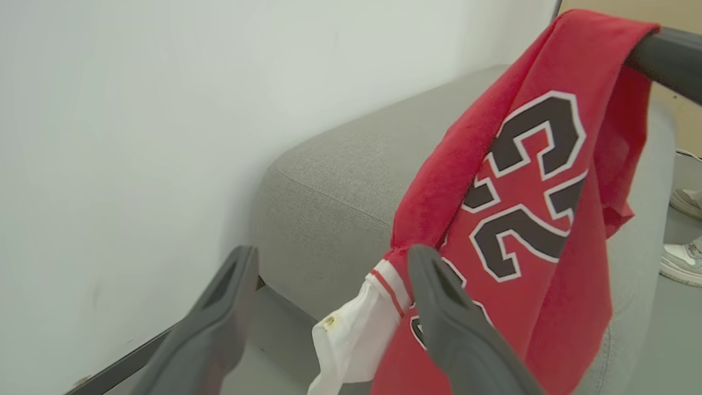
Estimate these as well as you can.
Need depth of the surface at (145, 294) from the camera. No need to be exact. Approximately 0.60 m
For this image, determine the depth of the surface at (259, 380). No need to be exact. Approximately 0.65 m
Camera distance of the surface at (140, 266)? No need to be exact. Approximately 0.57 m
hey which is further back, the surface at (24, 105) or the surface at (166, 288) The surface at (166, 288)
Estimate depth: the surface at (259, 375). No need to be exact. Approximately 0.65 m
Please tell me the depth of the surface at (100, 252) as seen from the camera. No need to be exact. Approximately 0.51 m
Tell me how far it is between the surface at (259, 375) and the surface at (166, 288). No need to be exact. Approximately 0.22 m
